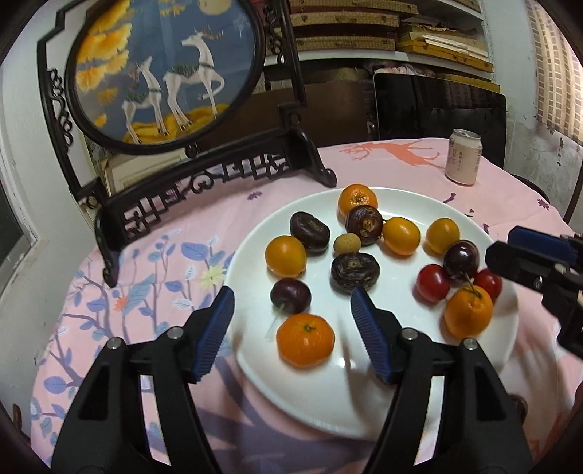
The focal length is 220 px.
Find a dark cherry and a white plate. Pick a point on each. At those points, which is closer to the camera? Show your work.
Dark cherry: pixel (290, 295), depth ~ 16.1 cm
White plate: pixel (339, 397), depth ~ 11.2 cm
Depths: 11.2 < 16.1
Closer: white plate
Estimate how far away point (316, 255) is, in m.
0.223
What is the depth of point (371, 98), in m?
0.879
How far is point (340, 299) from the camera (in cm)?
18.0
